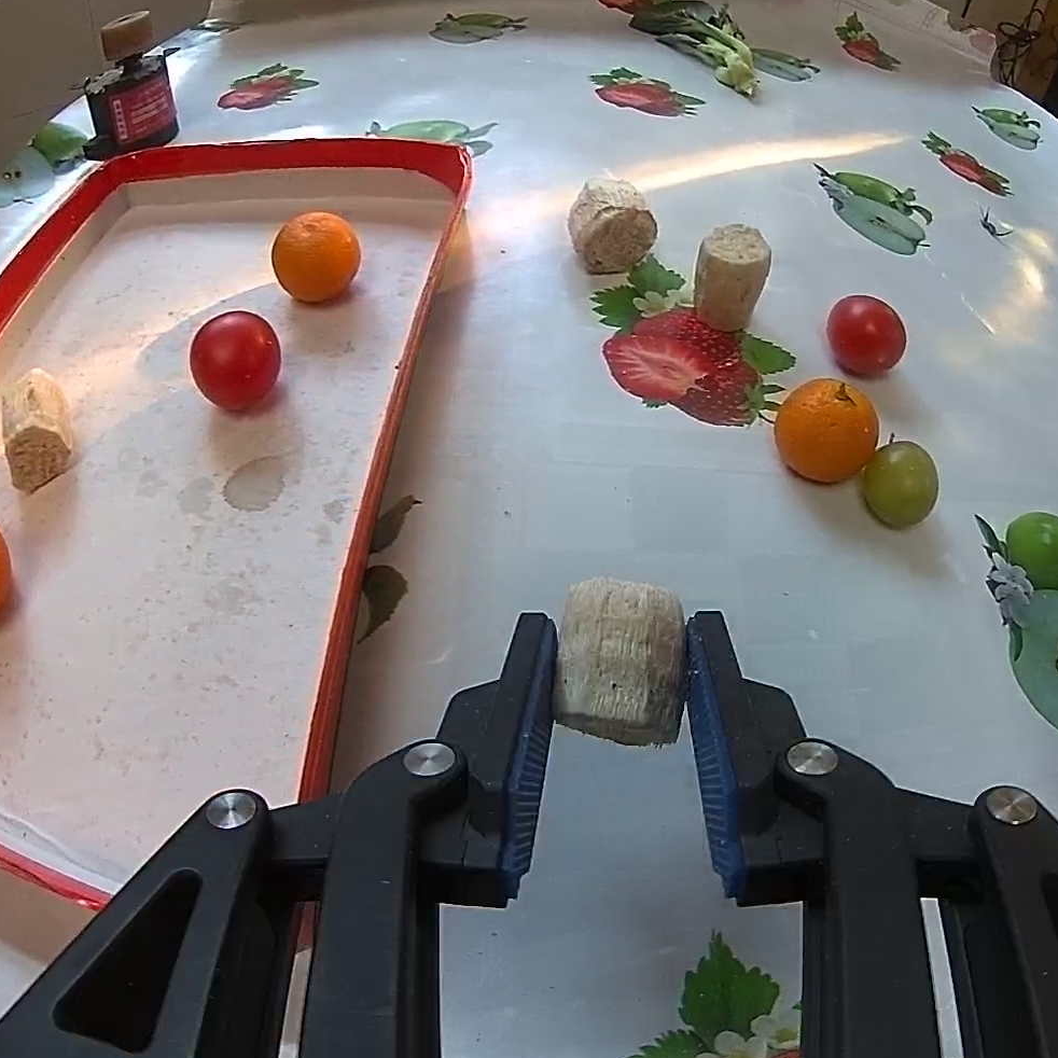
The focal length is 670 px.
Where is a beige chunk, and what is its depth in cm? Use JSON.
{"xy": [624, 631], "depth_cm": 11.0}
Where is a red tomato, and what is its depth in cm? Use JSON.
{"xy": [234, 349], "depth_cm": 18.2}
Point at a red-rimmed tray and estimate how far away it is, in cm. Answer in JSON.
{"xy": [168, 651], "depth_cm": 14.6}
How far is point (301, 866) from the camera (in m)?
0.063
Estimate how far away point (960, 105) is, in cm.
55.9
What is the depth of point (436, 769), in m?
0.076
